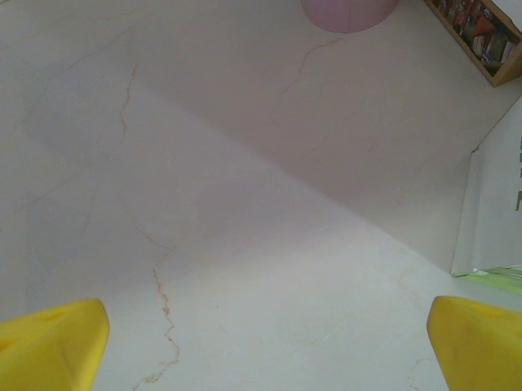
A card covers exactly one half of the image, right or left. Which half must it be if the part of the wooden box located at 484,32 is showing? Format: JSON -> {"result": "left"}
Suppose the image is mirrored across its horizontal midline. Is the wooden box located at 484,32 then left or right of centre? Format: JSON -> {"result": "right"}
